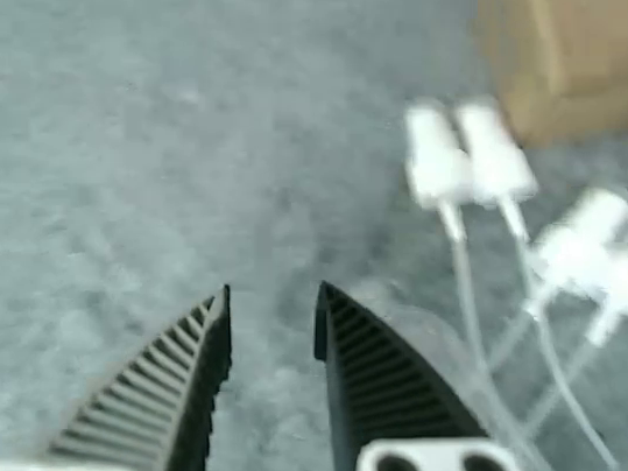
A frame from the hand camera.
- How far is it from the spray tops at pixel (466, 160) over to point (218, 97) in m? Round it.
- It comes to 0.11 m.
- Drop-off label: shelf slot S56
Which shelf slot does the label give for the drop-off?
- The label gives shelf slot S56.
- The spray tops at pixel (466, 160) — depth in m? Round it.
- About 0.21 m.
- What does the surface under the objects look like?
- It is a mottled grey surface with lighter and darker patches.
- Is point (145, 251) nearer the camera than point (383, 424), or is it the reverse?
- Point (383, 424), it seems.
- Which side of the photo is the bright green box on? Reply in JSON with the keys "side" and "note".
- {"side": "right", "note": "The box is brown, not bright green."}
- Camera distance of point (287, 198) in m? Round it.
- The camera is 0.22 m from point (287, 198).
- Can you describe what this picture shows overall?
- Two dark, ridged gripper fingers reach in from the bottom edge over a grey surface. To the right are several white pieces with thin tubes attached, and part of a brown box is in the upper corner. The picture is somewhat blurry.
